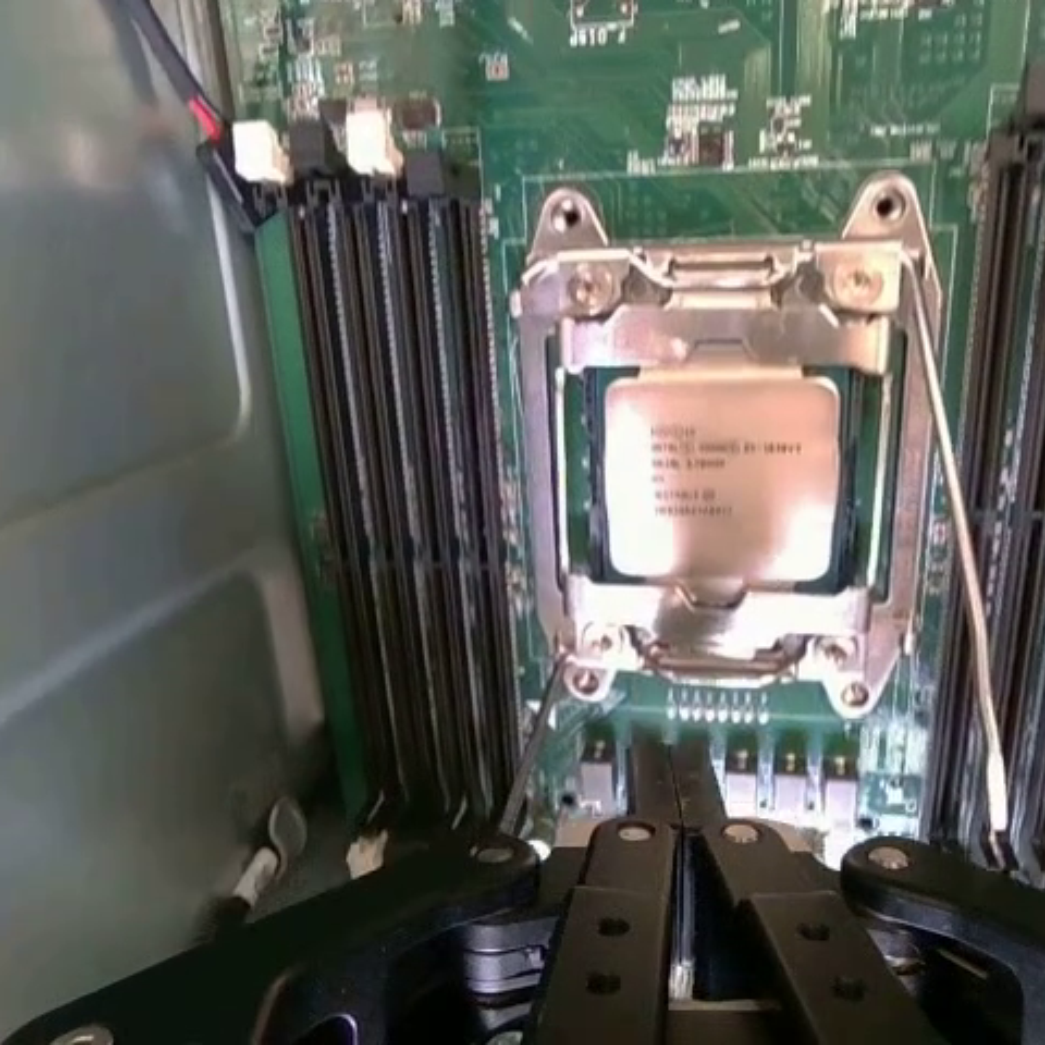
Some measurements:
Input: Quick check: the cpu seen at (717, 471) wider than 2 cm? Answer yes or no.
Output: Yes.
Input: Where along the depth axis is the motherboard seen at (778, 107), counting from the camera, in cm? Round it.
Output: About 14 cm.
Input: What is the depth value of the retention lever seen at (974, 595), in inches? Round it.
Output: It's about 6 in away.
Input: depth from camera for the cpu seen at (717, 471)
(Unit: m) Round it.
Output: Estimated at 0.16 m.
